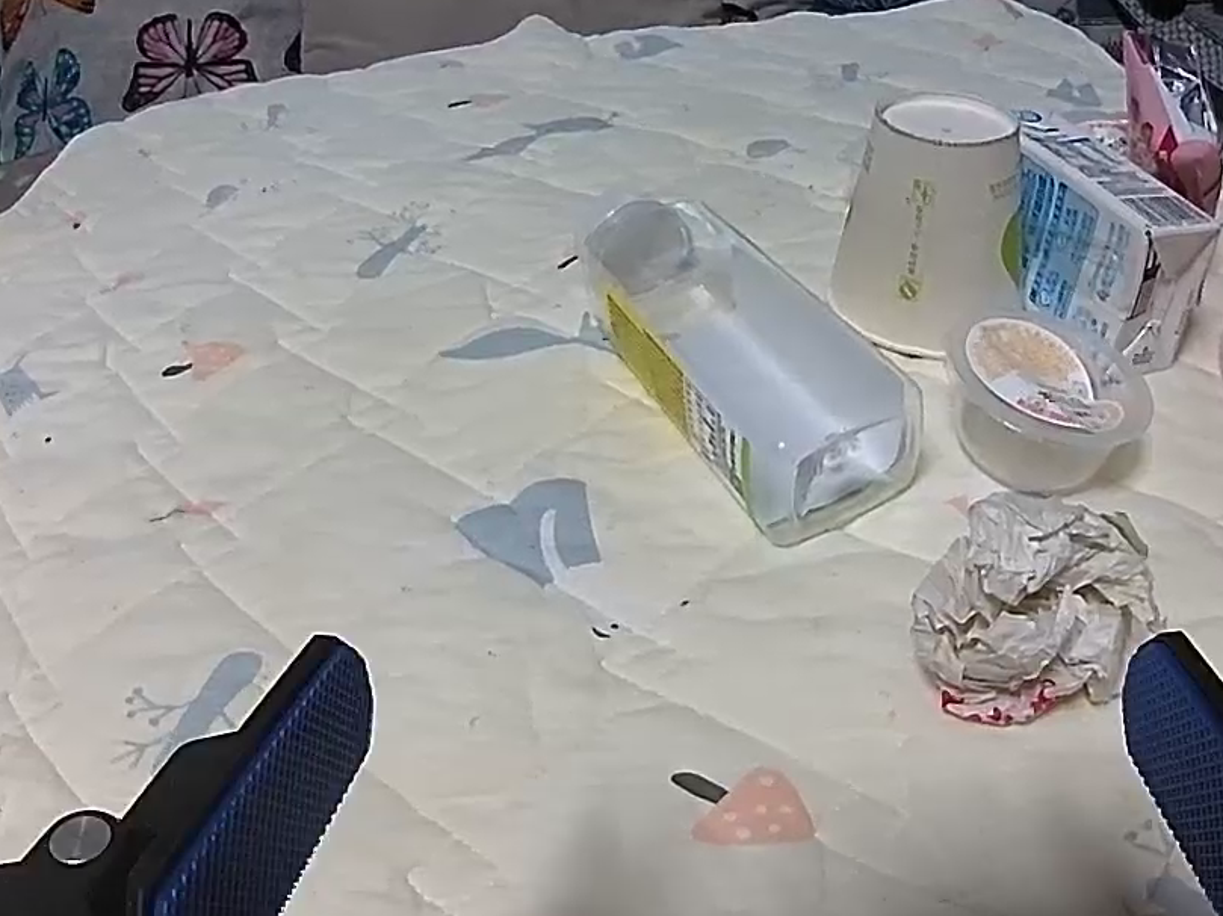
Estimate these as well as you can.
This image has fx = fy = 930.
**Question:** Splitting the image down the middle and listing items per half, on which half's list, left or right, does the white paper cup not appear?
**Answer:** left

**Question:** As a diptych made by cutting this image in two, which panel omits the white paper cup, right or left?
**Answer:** left

